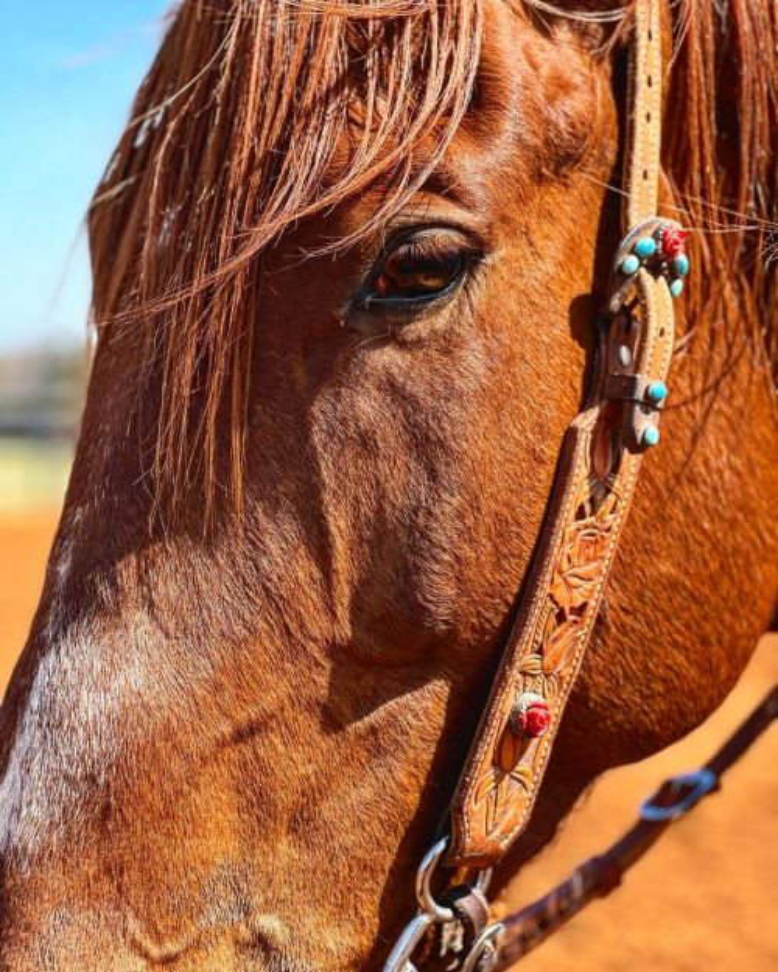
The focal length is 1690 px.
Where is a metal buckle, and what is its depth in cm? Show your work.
Position in the image: (679, 795)
Endpoints: (641, 818), (716, 775)
Apparent size = √((716 - 641)² + (818 - 775)²) = 86 px
True size ≈ 3.2 cm
Depth = focal length · true size / apparent size = 1690 · 3.2 / 86 = 62.9 cm
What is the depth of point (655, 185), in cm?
49.8
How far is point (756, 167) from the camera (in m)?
0.524
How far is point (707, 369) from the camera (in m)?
0.520
